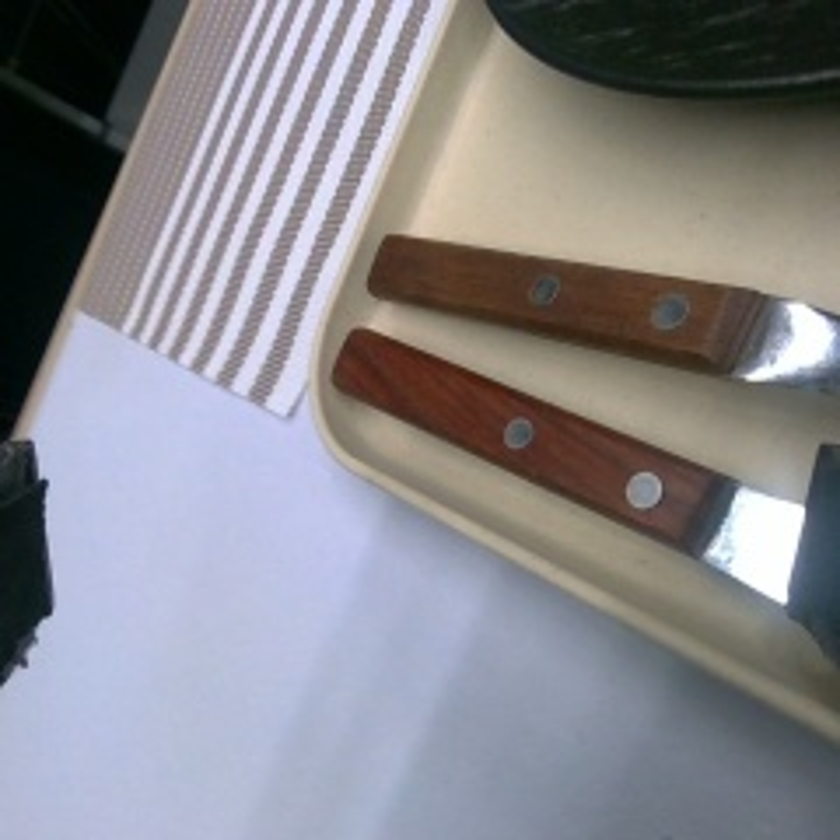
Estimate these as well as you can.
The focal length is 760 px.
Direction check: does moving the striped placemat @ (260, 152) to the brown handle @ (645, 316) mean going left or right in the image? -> Right.
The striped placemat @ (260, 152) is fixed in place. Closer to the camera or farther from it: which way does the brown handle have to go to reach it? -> Farther.
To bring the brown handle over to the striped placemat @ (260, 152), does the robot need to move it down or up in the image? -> Up.
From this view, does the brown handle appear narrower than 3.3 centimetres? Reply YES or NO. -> YES.
